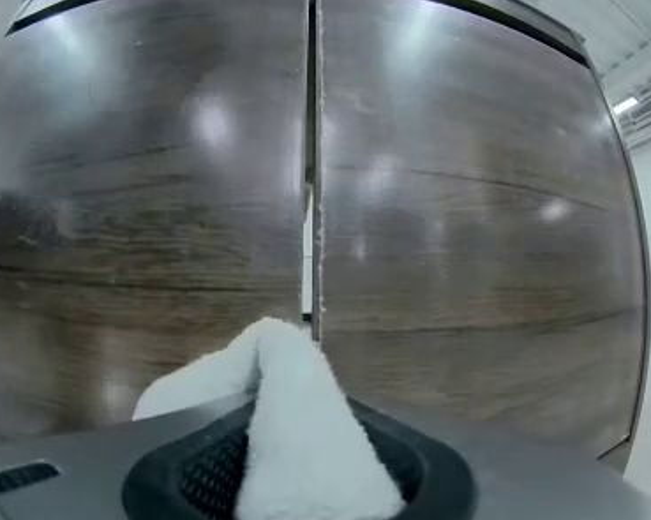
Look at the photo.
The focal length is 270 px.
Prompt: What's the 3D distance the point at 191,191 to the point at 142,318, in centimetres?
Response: Roughly 21.1cm

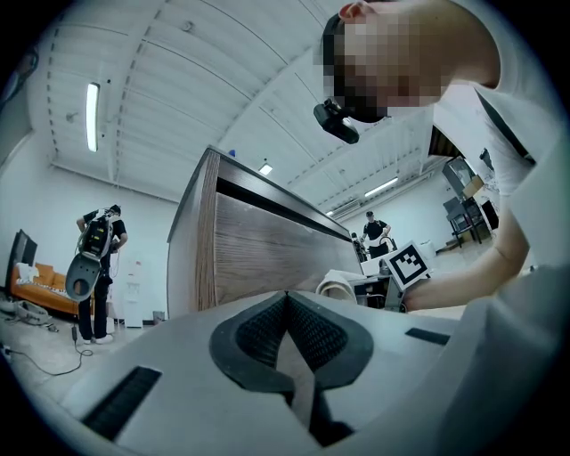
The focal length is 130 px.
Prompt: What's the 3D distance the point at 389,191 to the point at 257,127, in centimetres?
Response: Roughly 501.8cm

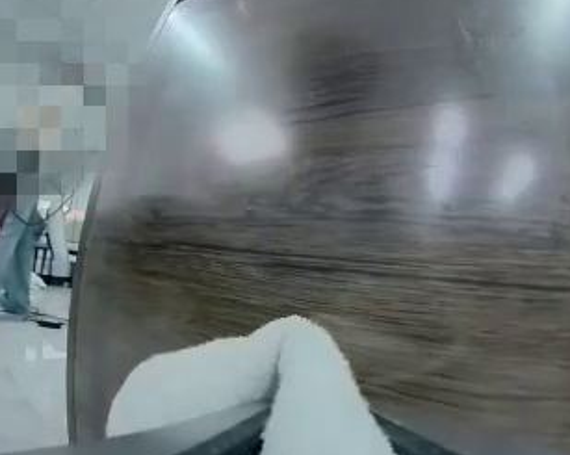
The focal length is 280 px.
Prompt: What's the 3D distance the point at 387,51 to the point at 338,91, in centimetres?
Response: Roughly 4.2cm

